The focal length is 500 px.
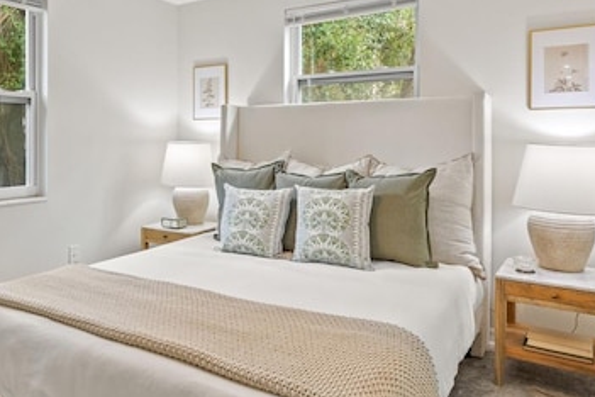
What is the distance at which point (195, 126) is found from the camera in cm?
441

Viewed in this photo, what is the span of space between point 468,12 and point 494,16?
0.15 meters

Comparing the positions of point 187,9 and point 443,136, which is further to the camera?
point 187,9

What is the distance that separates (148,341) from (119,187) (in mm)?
2580

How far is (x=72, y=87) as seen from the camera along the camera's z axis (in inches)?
137

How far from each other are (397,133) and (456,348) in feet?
4.94

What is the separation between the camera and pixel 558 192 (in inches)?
108

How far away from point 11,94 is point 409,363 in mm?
3018

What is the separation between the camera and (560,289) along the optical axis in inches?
105

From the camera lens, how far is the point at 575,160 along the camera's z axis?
108 inches

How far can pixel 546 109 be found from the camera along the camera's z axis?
10.2 feet

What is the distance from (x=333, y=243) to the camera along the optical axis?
2.71 m

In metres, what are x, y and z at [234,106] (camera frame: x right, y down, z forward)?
(-0.52, -0.76, 4.00)

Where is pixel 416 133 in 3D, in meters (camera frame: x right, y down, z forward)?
(0.75, -0.44, 3.33)

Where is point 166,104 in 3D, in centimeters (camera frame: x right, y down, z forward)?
(-119, -86, 439)

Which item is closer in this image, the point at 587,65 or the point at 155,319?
the point at 155,319

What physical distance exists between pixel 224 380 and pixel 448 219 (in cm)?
184

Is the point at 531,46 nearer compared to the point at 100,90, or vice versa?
the point at 531,46

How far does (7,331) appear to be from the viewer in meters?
1.83

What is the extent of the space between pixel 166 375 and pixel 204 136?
3083 mm

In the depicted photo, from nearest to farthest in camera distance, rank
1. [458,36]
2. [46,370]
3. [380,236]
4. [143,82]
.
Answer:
[46,370]
[380,236]
[458,36]
[143,82]

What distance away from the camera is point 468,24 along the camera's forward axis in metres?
3.27

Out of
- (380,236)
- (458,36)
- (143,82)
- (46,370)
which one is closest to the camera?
(46,370)
